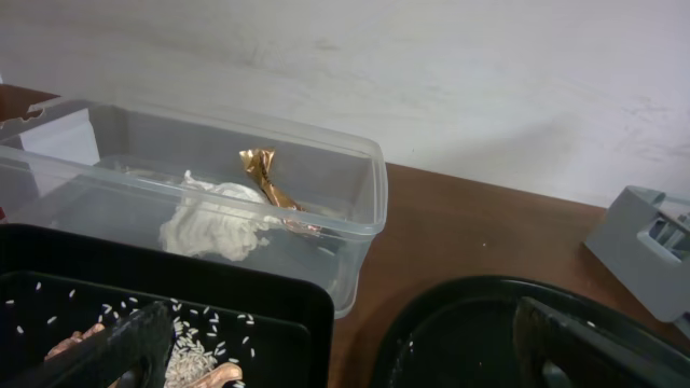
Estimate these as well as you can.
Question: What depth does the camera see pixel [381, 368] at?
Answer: about 10.3 inches

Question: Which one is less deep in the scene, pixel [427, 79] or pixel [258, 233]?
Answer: pixel [258, 233]

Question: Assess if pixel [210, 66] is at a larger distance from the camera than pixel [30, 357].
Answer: yes

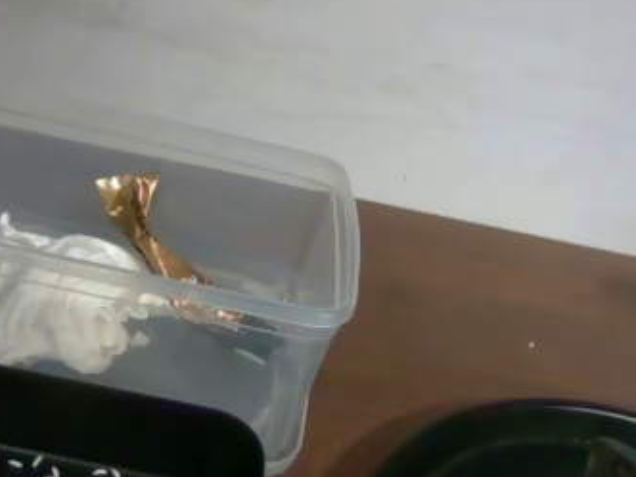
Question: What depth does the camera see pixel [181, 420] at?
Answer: about 10.8 inches

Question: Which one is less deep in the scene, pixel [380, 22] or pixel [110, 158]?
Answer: pixel [110, 158]

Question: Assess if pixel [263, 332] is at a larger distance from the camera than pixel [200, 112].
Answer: no

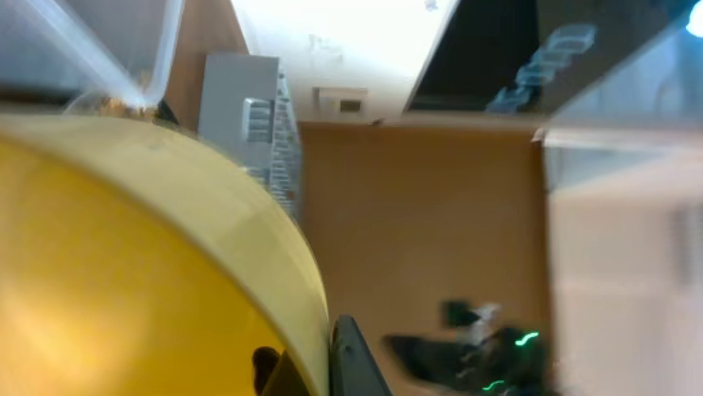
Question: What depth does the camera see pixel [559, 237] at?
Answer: about 52.0 inches

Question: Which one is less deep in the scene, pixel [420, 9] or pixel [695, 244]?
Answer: pixel [420, 9]

